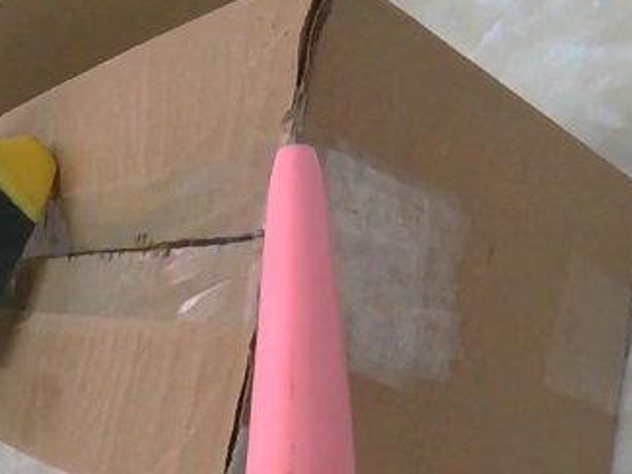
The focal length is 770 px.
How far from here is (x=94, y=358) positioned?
0.717 ft

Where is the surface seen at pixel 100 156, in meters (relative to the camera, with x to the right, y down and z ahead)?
(-0.072, -0.027, 0.257)

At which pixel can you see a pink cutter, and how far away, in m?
(302,397), 0.090 m

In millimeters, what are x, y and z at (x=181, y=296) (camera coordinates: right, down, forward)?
(-34, 15, 193)

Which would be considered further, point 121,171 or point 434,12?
point 434,12

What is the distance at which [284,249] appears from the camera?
0.370 ft

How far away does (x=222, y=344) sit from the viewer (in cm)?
17.4

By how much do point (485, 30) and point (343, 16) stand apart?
20.4 cm

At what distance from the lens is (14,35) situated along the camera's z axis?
0.389m

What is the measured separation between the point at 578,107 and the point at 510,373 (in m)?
0.141

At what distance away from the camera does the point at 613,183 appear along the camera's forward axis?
10.61 inches

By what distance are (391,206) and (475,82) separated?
49 mm

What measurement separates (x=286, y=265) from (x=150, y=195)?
122 millimetres

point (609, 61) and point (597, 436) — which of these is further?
point (609, 61)

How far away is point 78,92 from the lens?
11.17 inches

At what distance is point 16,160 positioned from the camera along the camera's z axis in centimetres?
28.1

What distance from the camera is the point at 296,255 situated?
111mm
